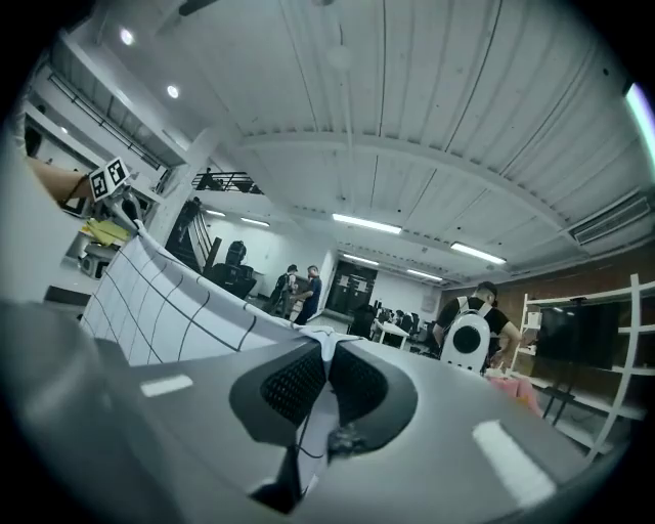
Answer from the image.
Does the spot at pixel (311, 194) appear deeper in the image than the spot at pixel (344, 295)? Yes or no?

no

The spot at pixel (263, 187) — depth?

2.65 meters

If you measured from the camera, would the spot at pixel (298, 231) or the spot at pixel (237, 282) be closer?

the spot at pixel (237, 282)

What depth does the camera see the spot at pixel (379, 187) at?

2.10 meters

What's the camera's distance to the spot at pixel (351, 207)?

2.74 meters

